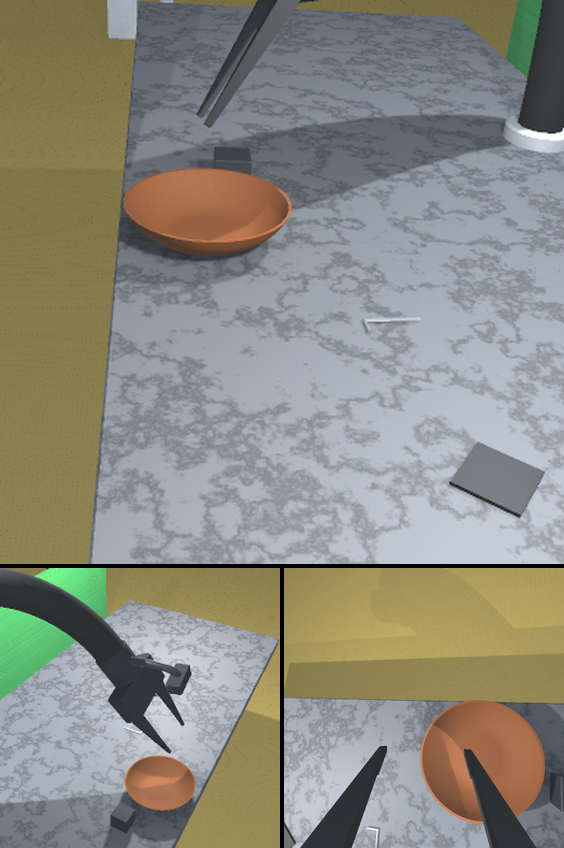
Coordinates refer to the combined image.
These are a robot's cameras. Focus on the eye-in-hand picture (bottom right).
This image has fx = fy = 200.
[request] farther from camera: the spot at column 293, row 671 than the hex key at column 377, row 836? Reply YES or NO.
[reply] YES
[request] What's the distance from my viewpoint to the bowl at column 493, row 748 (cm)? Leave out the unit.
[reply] 28.3
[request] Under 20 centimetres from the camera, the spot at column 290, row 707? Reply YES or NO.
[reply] NO
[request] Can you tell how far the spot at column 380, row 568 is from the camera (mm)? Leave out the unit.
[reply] 1271
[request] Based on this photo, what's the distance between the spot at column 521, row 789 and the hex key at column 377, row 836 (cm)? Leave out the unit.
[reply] 22.7
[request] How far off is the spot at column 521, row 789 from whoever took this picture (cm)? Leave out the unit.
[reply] 25.0
